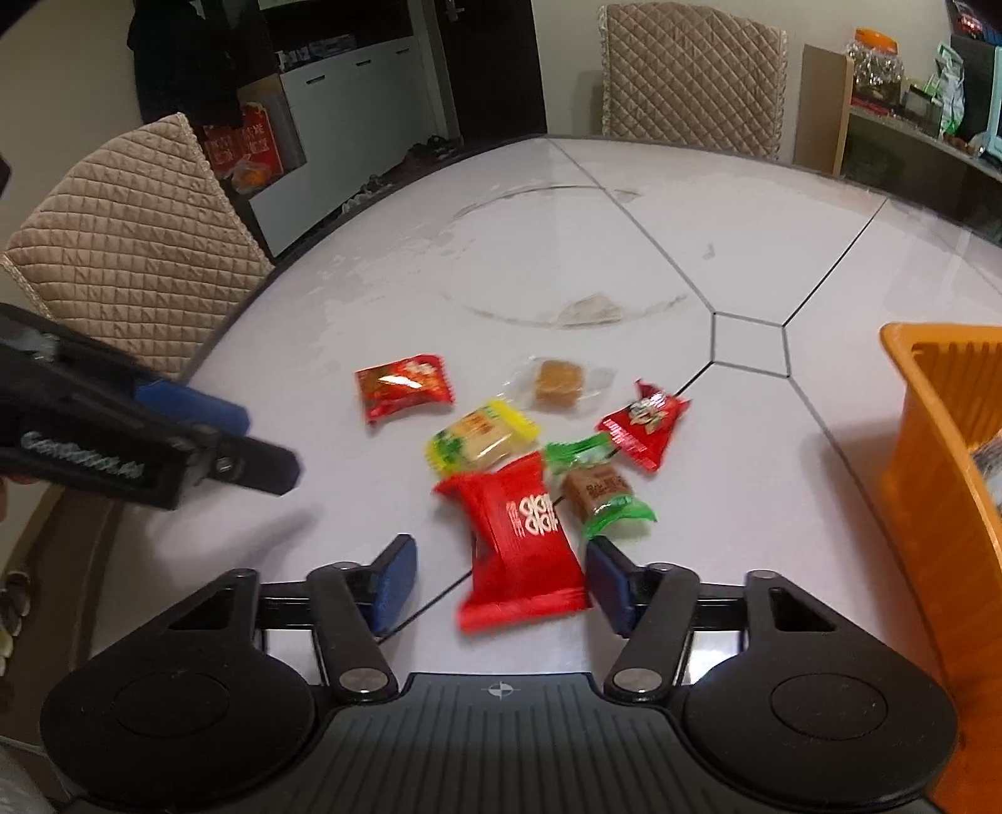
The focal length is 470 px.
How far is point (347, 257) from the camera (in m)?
0.357
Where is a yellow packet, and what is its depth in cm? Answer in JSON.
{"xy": [478, 435], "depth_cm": 20.2}
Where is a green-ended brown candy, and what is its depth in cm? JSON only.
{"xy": [595, 491], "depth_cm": 16.9}
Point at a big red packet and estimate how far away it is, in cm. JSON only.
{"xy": [520, 539], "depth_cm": 15.7}
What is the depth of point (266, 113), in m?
1.568
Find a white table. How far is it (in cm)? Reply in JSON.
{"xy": [720, 238], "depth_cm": 30.5}
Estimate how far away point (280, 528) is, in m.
0.200
